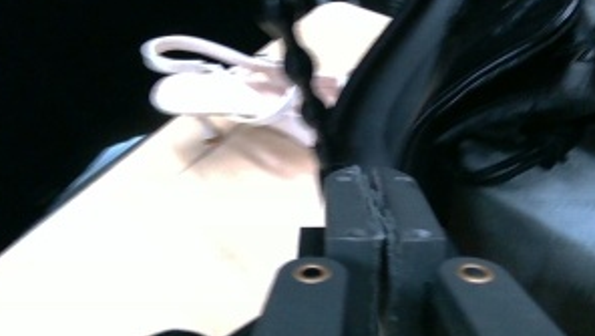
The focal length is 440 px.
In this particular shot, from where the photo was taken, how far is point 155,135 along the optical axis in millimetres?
475

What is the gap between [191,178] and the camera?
1.374 ft

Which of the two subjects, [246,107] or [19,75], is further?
[19,75]

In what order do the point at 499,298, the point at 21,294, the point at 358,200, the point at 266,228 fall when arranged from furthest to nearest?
the point at 21,294, the point at 266,228, the point at 358,200, the point at 499,298

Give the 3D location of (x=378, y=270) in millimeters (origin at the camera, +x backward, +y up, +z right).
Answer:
(-82, -20, 16)

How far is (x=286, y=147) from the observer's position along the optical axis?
41.0 centimetres

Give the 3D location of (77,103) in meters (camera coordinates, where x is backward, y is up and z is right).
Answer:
(-0.583, 0.082, -0.281)

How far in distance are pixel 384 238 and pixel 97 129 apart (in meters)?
0.524

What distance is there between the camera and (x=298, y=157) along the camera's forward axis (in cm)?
39.8

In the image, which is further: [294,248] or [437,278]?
[294,248]

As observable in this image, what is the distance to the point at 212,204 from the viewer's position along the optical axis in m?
0.392

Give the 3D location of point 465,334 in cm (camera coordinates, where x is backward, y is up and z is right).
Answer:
(-5.9, -2.4, 2.4)

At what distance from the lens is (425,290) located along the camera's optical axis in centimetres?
7.7

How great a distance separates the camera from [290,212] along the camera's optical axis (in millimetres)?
363

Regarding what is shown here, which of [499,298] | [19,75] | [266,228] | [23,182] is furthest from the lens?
[19,75]

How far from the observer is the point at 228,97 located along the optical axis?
1.250 ft

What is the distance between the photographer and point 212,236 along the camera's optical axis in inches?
14.55

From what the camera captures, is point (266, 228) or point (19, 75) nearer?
point (266, 228)

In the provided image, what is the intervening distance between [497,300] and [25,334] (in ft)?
1.326

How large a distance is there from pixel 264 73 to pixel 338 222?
13.24 inches

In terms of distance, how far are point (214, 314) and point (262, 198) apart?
10.5 cm

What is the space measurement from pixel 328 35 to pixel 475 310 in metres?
0.472

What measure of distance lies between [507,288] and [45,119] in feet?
1.985
